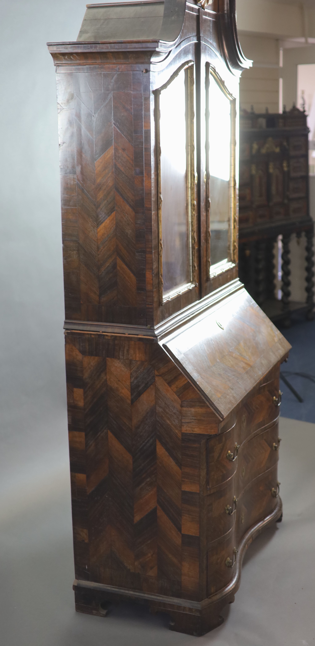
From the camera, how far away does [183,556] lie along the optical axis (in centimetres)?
217

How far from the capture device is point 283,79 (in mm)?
6262

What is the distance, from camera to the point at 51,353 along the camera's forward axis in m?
3.40

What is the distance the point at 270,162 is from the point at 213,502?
3.99 metres

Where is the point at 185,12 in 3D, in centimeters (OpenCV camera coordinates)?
(9, -98, 207)

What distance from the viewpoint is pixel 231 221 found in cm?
274

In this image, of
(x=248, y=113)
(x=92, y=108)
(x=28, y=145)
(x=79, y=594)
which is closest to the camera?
(x=92, y=108)

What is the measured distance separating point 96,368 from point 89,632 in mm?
921

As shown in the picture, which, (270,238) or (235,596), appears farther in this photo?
(270,238)

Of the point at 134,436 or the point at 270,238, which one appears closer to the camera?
the point at 134,436

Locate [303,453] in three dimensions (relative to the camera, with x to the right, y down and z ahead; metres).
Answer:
(0.80, 0.72, 3.60)

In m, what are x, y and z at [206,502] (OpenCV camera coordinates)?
(0.16, 0.59, 2.13)

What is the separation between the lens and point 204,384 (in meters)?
2.08

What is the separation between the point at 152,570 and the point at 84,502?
0.33 meters

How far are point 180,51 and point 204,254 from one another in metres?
0.70

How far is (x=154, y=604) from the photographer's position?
2232mm

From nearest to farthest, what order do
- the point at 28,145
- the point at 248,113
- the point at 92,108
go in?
the point at 92,108, the point at 28,145, the point at 248,113

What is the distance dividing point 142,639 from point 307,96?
19.1ft

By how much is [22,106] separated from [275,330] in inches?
60.8

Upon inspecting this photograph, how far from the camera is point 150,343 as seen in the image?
205 centimetres

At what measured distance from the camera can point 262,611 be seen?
235cm

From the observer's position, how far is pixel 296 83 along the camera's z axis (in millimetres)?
6336

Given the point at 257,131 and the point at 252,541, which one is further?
the point at 257,131
